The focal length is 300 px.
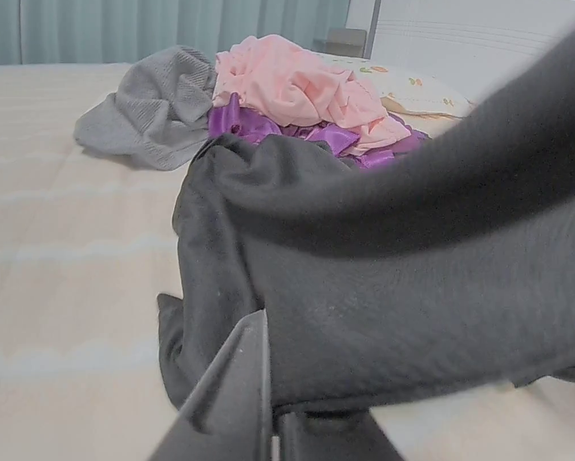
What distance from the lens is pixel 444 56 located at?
83.1 cm

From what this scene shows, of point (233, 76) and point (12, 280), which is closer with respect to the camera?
point (12, 280)

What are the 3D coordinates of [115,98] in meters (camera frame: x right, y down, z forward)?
(-0.186, -0.135, 0.266)

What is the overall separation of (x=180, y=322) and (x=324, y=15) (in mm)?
1752

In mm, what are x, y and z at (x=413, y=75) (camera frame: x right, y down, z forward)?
(363, -421, 719)

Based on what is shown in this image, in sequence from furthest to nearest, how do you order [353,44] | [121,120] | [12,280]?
[353,44], [121,120], [12,280]

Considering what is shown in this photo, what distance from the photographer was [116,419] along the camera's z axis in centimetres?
9.9

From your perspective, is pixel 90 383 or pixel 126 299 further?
pixel 126 299

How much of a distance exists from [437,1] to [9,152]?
4.097 feet

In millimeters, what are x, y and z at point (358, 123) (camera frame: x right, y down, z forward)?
(88, -128, 340)

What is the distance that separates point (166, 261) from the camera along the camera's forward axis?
172 millimetres

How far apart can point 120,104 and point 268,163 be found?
0.668 ft

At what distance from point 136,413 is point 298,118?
0.31 m

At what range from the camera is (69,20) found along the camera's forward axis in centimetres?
91.9

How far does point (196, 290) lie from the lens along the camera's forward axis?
132 mm

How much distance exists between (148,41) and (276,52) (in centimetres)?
122.9

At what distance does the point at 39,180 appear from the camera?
0.21m

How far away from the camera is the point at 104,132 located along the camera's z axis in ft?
0.84

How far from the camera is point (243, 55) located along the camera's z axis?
0.32 metres

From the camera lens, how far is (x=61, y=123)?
32.3cm

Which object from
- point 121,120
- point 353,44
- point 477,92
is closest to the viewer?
point 121,120

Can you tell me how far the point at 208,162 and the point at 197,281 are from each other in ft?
0.33

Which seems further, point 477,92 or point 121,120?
point 477,92
